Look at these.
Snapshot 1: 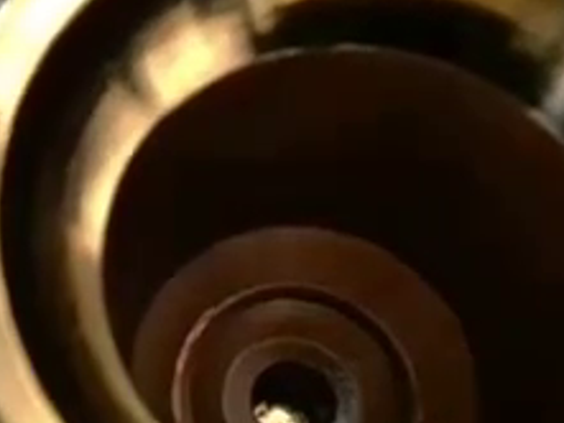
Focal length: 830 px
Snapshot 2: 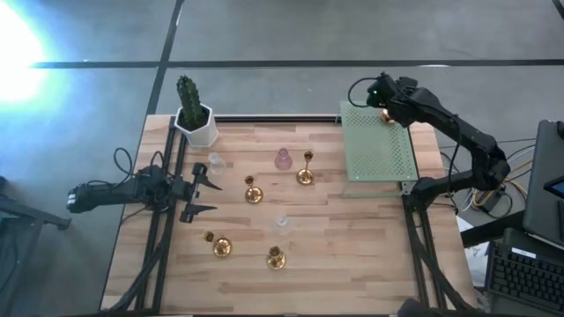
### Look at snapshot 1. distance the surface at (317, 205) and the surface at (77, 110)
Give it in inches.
Roughly 1.5 inches.

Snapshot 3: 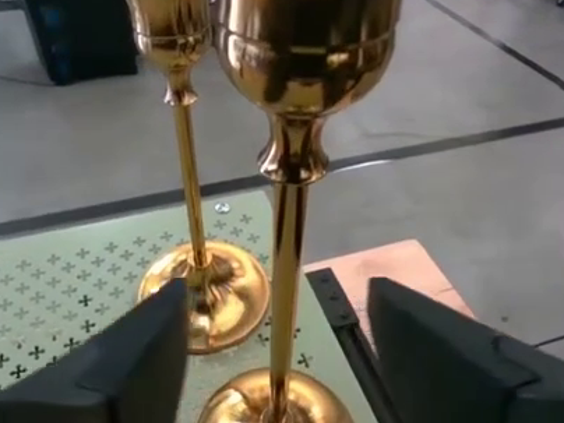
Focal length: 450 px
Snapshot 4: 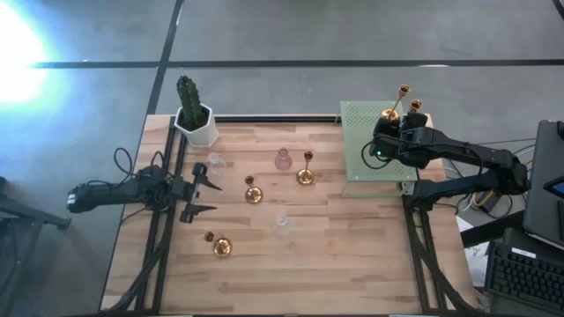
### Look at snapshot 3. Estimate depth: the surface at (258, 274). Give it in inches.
Roughly 9.6 inches from the viewpoint.

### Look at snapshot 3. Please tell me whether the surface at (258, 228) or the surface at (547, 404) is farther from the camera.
My answer is the surface at (258, 228).

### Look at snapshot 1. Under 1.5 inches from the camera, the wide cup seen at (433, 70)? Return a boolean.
false

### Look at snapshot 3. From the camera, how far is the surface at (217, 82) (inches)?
96.0 inches or so.

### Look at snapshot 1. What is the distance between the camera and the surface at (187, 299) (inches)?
It's about 4.0 inches away.

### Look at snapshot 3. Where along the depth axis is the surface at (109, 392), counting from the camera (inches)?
Somewhere near 2.2 inches.

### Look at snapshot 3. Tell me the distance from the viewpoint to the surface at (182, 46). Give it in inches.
Roughly 5.4 inches from the viewpoint.

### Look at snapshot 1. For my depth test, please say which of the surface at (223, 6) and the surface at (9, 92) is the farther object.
My answer is the surface at (223, 6).

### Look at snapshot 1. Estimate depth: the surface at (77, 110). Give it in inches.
That's 2.8 inches.

